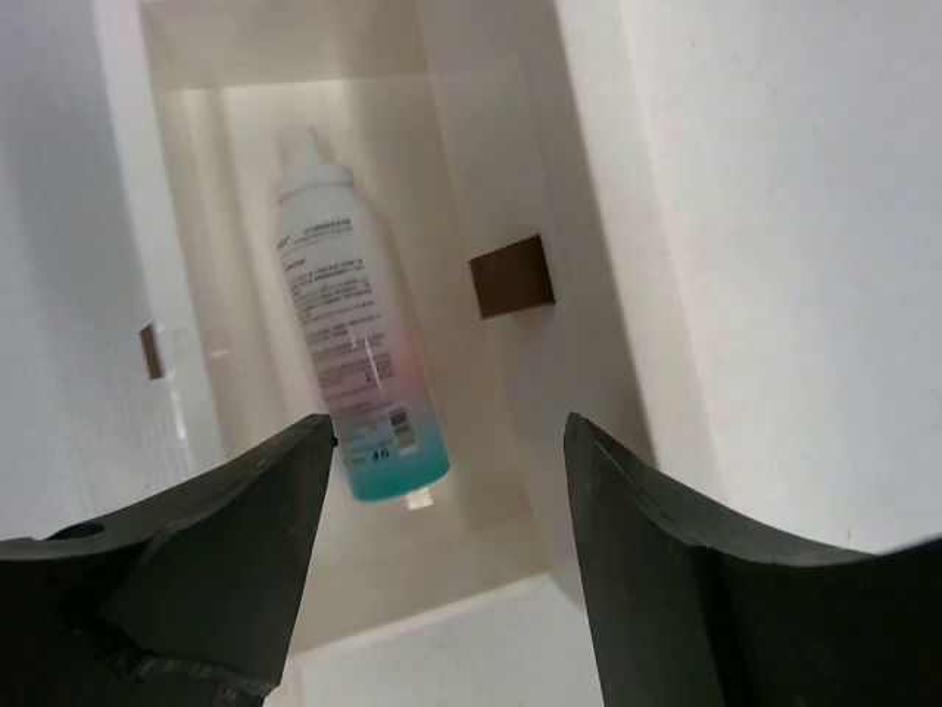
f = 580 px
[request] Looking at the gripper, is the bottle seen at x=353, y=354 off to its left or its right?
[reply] left
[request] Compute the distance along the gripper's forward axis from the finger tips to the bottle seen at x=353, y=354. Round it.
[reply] about 7 centimetres
